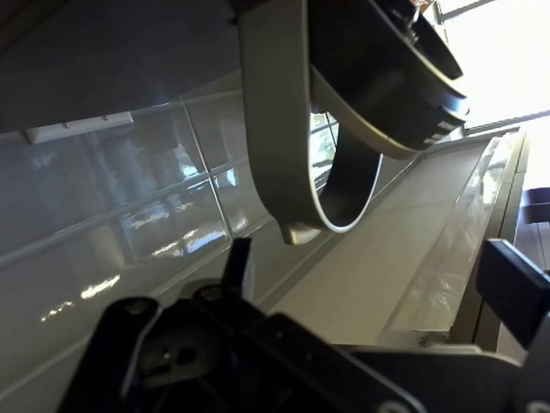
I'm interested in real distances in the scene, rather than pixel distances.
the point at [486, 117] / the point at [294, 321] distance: 136 inches
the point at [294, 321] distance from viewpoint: 4 inches
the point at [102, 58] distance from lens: 7 inches
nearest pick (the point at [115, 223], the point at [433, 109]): The point at [433, 109]
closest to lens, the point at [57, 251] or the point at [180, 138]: The point at [57, 251]
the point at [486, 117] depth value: 122 inches
